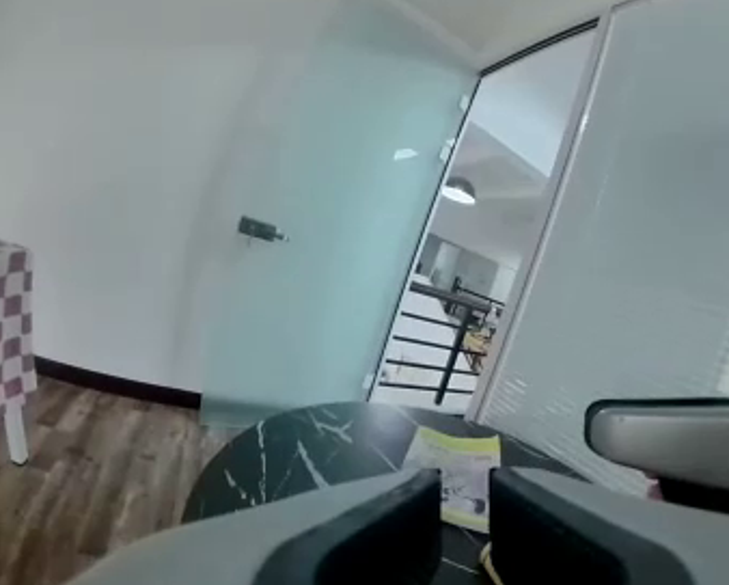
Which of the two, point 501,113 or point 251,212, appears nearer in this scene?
point 251,212

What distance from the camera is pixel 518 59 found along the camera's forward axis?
140.4 cm

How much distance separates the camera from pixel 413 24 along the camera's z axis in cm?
153.7

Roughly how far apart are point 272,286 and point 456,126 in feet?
4.35

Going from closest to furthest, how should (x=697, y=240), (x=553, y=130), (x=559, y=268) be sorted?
(x=697, y=240) → (x=559, y=268) → (x=553, y=130)

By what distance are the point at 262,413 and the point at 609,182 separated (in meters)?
1.88

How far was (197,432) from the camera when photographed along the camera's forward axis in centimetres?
154.7

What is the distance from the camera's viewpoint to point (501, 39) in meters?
1.52

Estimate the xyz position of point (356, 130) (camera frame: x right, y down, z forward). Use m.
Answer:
(-0.068, -0.808, 1.599)

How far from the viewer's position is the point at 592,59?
2.895 ft

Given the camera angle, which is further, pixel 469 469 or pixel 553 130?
pixel 553 130

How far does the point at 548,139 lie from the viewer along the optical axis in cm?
201.9

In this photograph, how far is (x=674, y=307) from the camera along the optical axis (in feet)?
1.67

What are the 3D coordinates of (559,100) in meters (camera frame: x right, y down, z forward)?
(1.093, -1.212, 1.582)

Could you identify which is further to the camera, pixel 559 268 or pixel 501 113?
pixel 501 113

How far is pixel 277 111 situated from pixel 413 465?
1.58m

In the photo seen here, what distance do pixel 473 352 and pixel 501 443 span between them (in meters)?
1.73

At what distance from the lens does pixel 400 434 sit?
0.66 metres

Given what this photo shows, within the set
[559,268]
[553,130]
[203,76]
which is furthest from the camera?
[553,130]

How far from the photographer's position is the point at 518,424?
2.796 ft

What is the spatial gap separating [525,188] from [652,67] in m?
1.91

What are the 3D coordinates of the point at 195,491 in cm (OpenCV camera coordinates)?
(-23.5, 24.7, 38.8)

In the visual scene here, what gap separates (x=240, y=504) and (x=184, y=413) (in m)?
1.54
